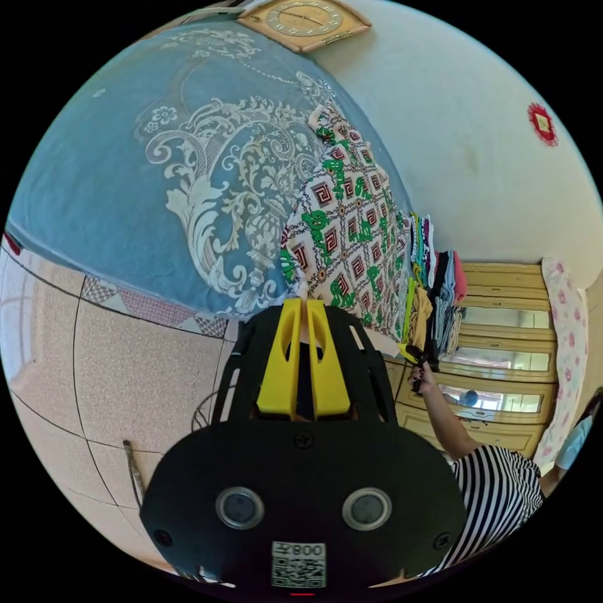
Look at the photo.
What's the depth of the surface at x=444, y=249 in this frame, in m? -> It's about 1.198 m away.
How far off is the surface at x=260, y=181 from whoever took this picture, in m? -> About 0.214 m from the camera.
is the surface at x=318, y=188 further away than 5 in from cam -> yes
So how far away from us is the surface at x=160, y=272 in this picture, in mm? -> 147 mm.
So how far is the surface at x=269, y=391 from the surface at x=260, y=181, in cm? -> approx 26.4 cm
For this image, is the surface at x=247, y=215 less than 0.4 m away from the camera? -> yes
